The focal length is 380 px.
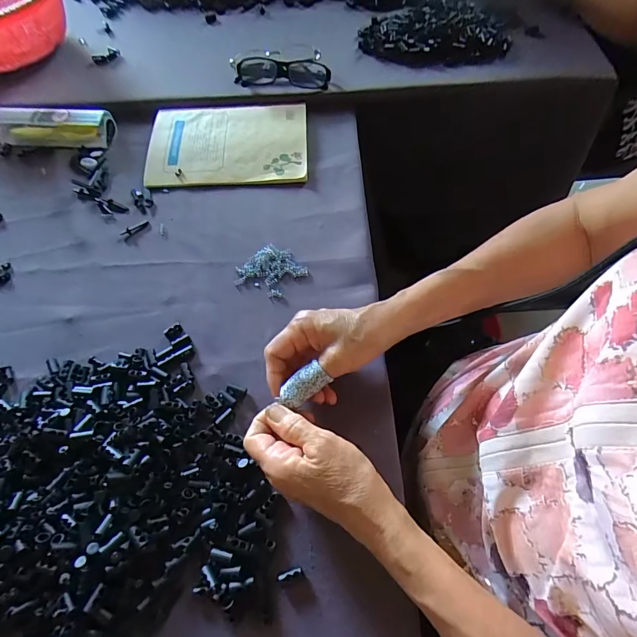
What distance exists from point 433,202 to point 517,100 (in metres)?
0.226

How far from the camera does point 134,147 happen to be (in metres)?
0.542

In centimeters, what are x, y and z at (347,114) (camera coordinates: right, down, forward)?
(4.1, -29.4, 54.8)

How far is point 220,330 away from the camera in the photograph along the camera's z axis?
0.390 m

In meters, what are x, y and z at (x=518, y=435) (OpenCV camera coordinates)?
(0.134, 0.079, 0.257)

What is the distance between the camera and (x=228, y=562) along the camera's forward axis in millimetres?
288

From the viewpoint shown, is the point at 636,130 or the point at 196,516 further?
the point at 636,130

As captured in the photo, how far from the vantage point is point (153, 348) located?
0.379m

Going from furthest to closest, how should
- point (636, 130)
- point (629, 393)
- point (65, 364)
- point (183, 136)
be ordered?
point (636, 130) → point (183, 136) → point (65, 364) → point (629, 393)

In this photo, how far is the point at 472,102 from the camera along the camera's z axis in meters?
0.544

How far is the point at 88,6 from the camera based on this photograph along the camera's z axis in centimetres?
69.7

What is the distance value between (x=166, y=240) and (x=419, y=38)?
0.480 meters

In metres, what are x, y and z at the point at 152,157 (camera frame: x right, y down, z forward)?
(-0.220, -0.213, 0.505)

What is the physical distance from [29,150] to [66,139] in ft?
0.174

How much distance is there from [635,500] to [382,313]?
186mm

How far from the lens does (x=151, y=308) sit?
1.337 ft

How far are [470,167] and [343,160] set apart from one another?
283 mm

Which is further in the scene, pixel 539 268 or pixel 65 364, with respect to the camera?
pixel 65 364

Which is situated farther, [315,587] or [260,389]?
[260,389]

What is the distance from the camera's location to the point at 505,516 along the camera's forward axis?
25.9 cm

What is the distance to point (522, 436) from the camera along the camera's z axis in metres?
0.255

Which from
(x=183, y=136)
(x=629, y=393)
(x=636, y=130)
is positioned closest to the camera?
(x=629, y=393)

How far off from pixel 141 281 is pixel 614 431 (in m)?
0.429
